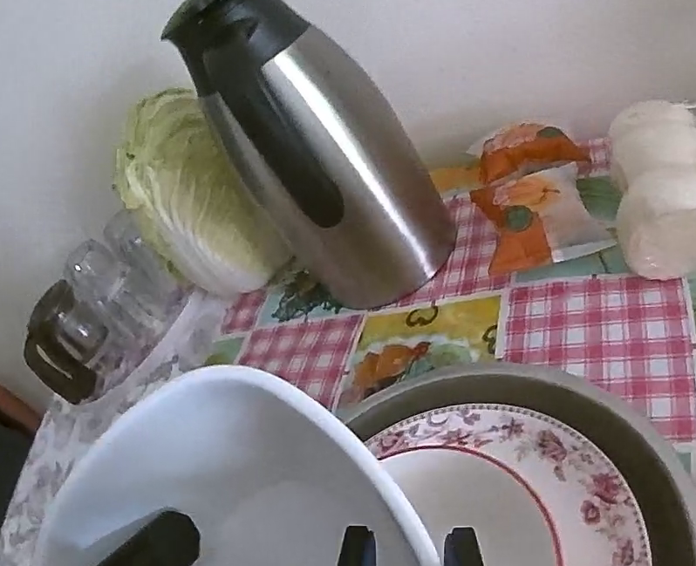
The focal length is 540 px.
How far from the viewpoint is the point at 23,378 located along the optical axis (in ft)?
4.299

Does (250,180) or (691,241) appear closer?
(691,241)

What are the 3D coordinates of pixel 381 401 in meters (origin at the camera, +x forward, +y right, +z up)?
(0.288, 0.018, -0.065)

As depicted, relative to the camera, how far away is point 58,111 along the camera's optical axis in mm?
612

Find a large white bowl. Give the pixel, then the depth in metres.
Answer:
(234, 485), 0.149 metres

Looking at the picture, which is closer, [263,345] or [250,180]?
[250,180]

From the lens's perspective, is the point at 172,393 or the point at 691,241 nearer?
the point at 172,393

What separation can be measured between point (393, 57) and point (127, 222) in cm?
37.8

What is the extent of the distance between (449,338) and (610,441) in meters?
0.169

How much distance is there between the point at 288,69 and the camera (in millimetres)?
321

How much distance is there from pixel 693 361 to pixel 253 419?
261 mm

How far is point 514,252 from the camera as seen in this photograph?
0.357m

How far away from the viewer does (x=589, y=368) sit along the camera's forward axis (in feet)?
0.977

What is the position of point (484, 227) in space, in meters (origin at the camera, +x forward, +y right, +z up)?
(0.438, 0.112, 0.049)

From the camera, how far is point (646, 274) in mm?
309

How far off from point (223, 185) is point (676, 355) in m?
0.362

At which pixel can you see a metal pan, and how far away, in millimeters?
(671,476), 184 millimeters

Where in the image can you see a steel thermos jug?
(319, 152)

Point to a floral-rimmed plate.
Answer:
(564,485)

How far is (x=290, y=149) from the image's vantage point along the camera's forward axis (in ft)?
0.961

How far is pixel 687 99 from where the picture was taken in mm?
410
